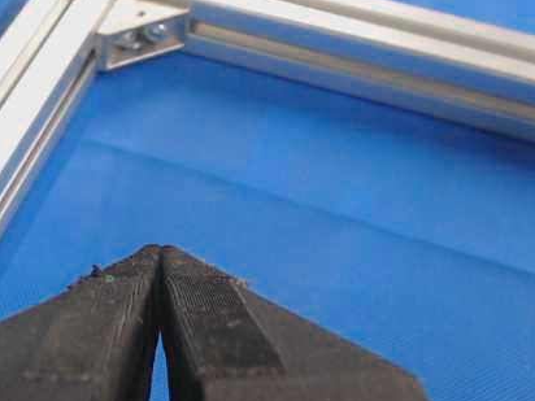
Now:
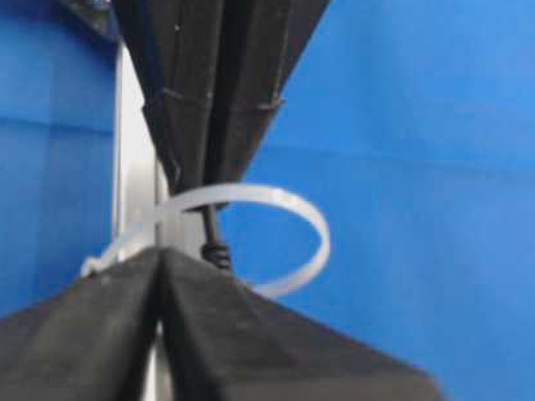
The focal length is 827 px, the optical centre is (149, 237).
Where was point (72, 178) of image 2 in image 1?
out of view
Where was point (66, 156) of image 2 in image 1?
out of view
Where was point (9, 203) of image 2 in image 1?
out of view
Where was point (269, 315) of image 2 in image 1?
on the gripper
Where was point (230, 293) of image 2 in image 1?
on the gripper
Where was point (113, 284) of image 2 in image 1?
on the gripper
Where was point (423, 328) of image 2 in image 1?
out of view
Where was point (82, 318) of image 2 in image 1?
on the gripper
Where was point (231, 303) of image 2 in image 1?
on the gripper
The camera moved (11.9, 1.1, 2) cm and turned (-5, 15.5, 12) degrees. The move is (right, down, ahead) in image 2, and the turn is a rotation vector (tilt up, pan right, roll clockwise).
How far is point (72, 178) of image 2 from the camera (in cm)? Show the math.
In image 1: out of view, so can't triangulate
Depth ≈ 28.3 cm
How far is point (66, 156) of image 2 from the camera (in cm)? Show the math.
In image 1: out of view, so can't triangulate
Depth ≈ 28.8 cm
